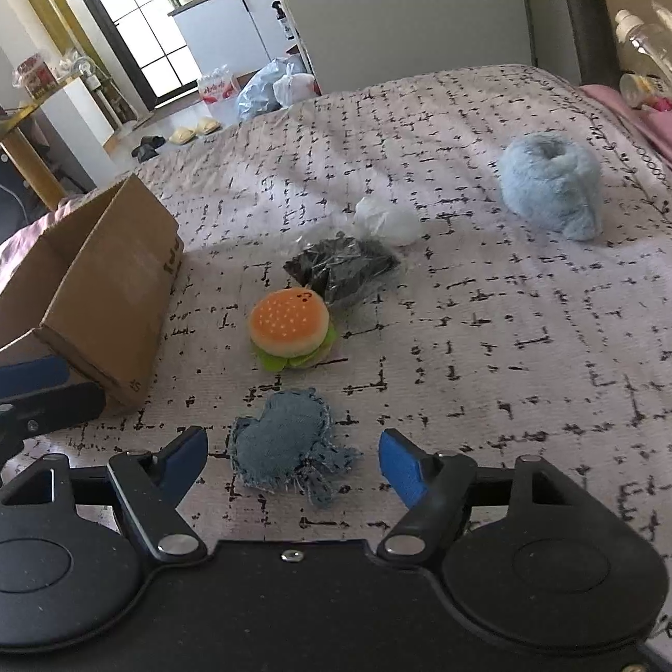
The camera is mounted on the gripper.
Which side edge of the image, left or right, would the fluffy blue roll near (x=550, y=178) reach if pushed sideways along the longest route out?
a: left b: right
Answer: a: left
To swap the plush hamburger and the fluffy blue roll, which way should someone at the camera slide the plush hamburger, right or left?
a: left b: right
Answer: b: right
